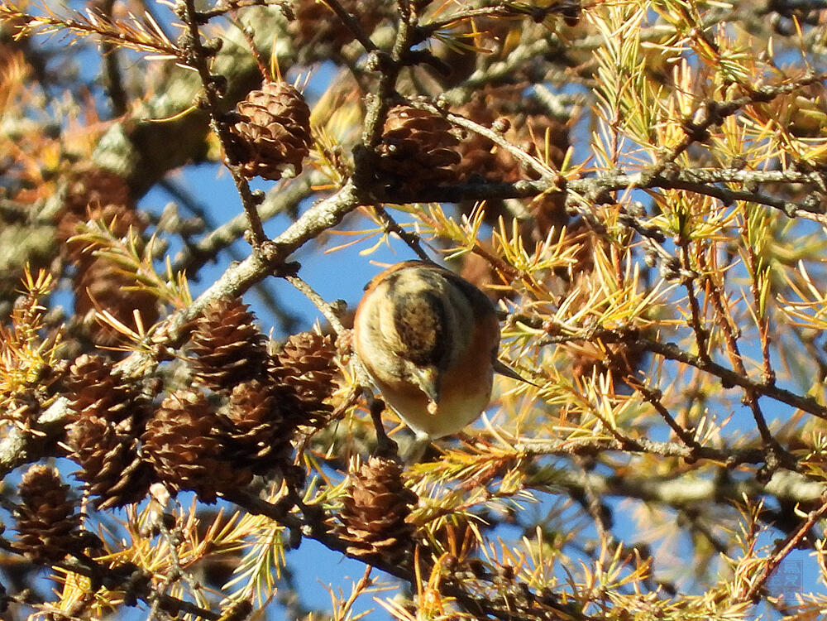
**Looking at this photo, what's the depth of the bird? Round it. Spell it out.**
fifty-three centimetres

**What distance is the pine cone at 377,513 from the camera at? Round it. Spell it out.**
forty-two centimetres

**camera to the spot at 507,86 distance pls
Round it. Spell it out.**
sixty-nine centimetres

**Find the distance between the pine cone at 377,513 and the bird at 429,347. Round it. Spell it out.**
twelve centimetres

